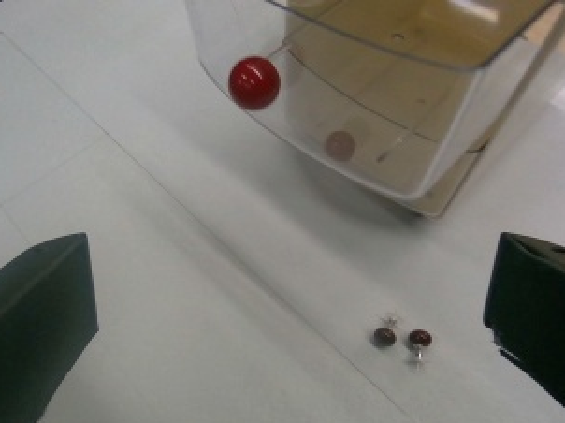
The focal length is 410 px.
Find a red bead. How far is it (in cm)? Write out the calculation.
Location: (253, 79)
Edge pixels: (254, 57), (254, 109)
Apparent span = 109 - 57 = 52 px
Actual span ≈ 1.6 cm
Depth = focal length * actual span / apparent span = 410 * 1.6 / 52 = 12.6 cm
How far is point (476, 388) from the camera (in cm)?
20.6
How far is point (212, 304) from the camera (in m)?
0.24
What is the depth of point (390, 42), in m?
0.31
